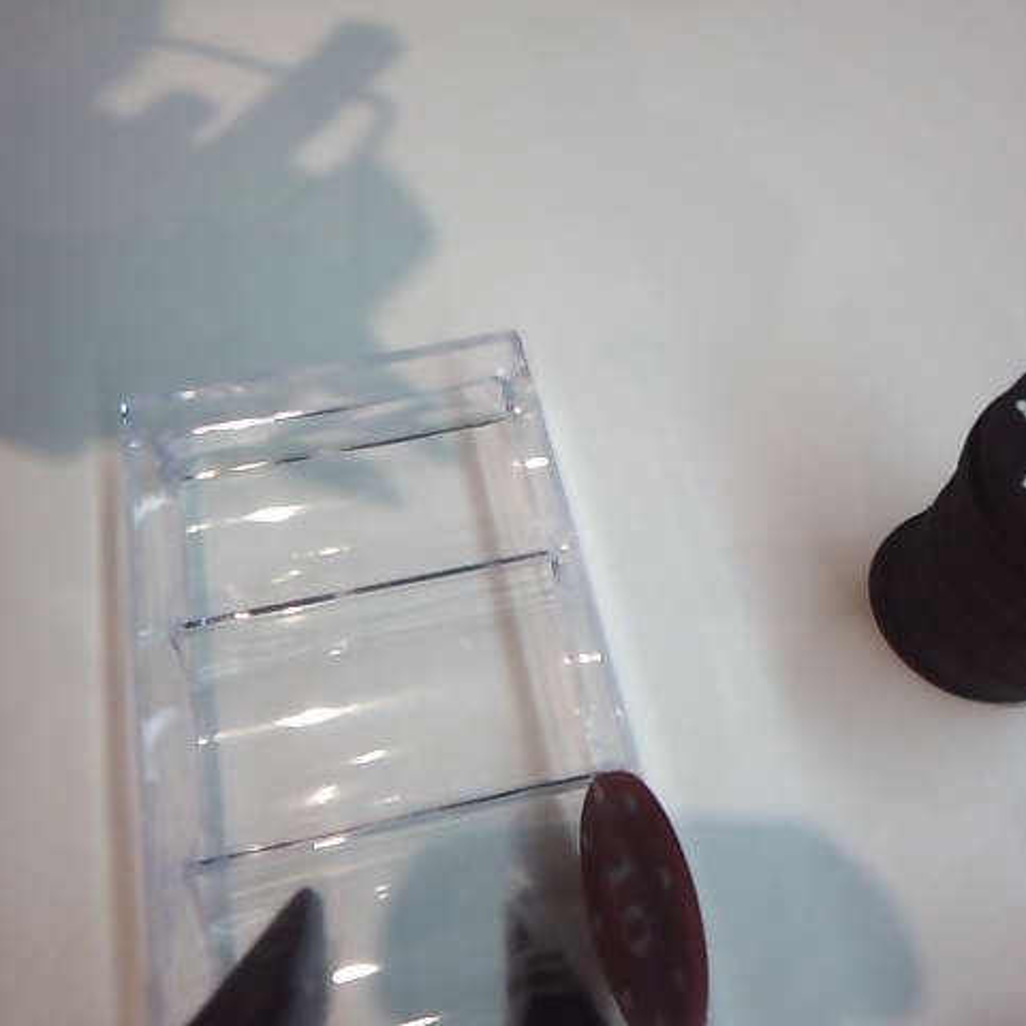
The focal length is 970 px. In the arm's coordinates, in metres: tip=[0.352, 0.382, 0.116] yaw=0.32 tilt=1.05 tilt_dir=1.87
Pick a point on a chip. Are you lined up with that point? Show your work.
Chip: at (642, 918)
Where the gripper would land if lowered vertically: (439, 948)
Error right in the picture ~ 0.029 m
Error up in the picture ~ 0.002 m
Picture right, in the arm's axes = (cos(yaw), sin(yaw)) = (cos(0.32), sin(0.32)) = (0.949, 0.315)
Picture up, in the arm's axes = (-sin(yaw), cos(yaw)) = (-0.315, 0.949)
Move = error right * picture right + error up * picture up = 0.029 * (0.949, 0.315) + 0.002 * (-0.315, 0.949) = (0.027, 0.011) m
Target = tip + move = (0.352, 0.382) + (0.027, 0.011) = (0.379, 0.393) m
Length of the move = sqrt(0.027**2 + 0.011**2) = 0.029 m
Lined up (within 0.02 m)? 0.029 >= 0.02, so no
